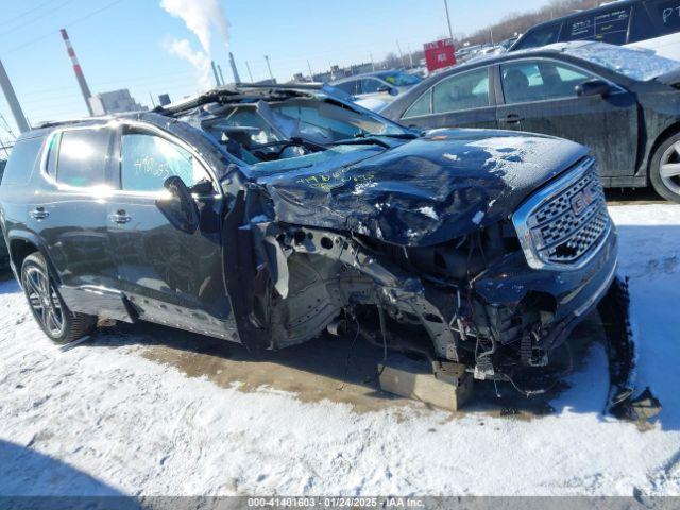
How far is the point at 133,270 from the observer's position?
3785 millimetres

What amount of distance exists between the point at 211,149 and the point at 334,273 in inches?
45.0

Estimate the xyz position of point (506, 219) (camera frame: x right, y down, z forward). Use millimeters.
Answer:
(806, -173, 2533)

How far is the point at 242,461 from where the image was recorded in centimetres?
286

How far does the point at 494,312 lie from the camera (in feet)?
8.04

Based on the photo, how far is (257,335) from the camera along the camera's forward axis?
129 inches

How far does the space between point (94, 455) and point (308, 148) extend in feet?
8.16

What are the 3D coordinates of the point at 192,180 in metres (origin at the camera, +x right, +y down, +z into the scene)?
(-0.94, -0.48, 3.33)

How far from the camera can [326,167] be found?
10.3 feet

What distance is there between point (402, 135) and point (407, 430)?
90.2 inches

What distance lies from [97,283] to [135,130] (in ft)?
4.25

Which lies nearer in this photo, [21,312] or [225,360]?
[225,360]

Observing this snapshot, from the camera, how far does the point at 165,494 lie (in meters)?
2.73

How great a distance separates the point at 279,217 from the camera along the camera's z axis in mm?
2812

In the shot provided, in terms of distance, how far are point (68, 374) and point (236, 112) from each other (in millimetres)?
2583

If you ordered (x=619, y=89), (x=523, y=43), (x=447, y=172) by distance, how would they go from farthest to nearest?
(x=523, y=43) → (x=619, y=89) → (x=447, y=172)

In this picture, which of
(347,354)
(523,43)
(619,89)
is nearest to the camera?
(347,354)

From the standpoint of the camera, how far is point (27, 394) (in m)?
4.12

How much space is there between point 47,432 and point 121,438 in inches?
24.6

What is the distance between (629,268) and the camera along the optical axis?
4039 mm

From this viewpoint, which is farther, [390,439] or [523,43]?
[523,43]

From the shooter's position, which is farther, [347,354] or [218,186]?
[347,354]

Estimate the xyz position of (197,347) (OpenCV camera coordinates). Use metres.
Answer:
(-1.21, 0.79, 4.44)
